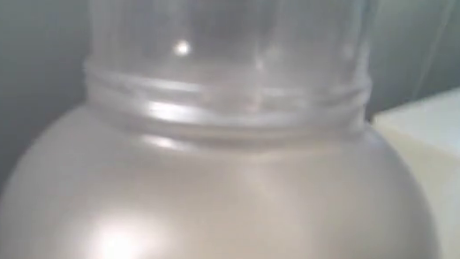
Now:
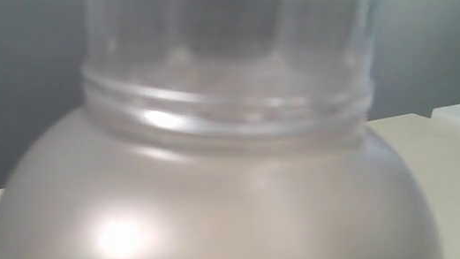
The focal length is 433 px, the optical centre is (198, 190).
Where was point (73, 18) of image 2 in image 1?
[44, 75]
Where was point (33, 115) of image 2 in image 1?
[11, 163]
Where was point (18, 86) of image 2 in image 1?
out of view
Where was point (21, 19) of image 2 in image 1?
out of view
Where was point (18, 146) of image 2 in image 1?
out of view
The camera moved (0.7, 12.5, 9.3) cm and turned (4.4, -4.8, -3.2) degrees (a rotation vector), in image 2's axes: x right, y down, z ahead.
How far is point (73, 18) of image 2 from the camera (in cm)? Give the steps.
Same point in image 1: (44, 75)
Lens distortion: small
Corrected for the turn = (44, 75) rotated by (-4.4, 4.8, 3.2) degrees = (91, 105)
Parallax in y = 105 - 18 = 87 px
Pixels from centre = 105 - 190 = -85 px
Depth = (focal length × move down - pixels from centre × move ahead) / parallax = (433 × 12.5 - (-85) × 9.3) / 87 = (5412.5 - (-790.5)) / 87 = 6203 / 87 = 71.3 cm
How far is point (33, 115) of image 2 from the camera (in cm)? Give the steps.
Same point in image 1: (11, 163)
Lens distortion: small
Corrected for the turn = (11, 163) rotated by (-4.4, 4.8, 3.2) degrees = (54, 188)
Parallax in y = 188 - 115 = 73 px
Pixels from centre = 188 - 190 = -2 px
Depth = (focal length × move down - pixels from centre × move ahead) / parallax = (433 × 12.5 - (-2) × 9.3) / 73 = (5412.5 - (-18.6)) / 73 = 5431.1 / 73 = 74.4 cm
